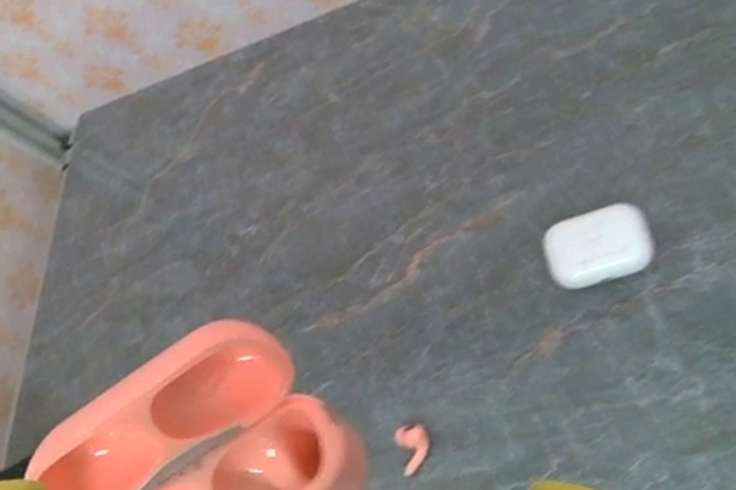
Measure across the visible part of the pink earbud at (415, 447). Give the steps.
Real size ≈ 2.8 cm
Edge pixels: (409, 426), (421, 468)
Size in pixels = √((421 − 409)² + (468 − 426)²) = 44 px
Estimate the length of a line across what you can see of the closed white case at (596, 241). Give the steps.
Real size ≈ 4.3 cm
Edge pixels: (588, 213), (608, 281)
Size in pixels = √((608 − 588)² + (281 − 213)²) = 71 px
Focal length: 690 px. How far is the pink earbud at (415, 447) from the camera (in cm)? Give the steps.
Depth = focal length × real size ÷ size in pixels = 690 × 2.8 ÷ 44 = 43.9 cm
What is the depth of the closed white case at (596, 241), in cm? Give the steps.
Depth = focal length × real size ÷ size in pixels = 690 × 4.3 ÷ 71 = 41.8 cm
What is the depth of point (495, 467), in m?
0.421
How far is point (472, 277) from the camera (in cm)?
47.5
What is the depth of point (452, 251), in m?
0.491
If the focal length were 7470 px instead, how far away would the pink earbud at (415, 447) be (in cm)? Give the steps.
Depth = focal length × real size ÷ size in pixels = 7470 × 2.8 ÷ 44 = 475.4 cm
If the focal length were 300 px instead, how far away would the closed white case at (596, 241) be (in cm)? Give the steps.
Depth = focal length × real size ÷ size in pixels = 300 × 4.3 ÷ 71 = 18.2 cm
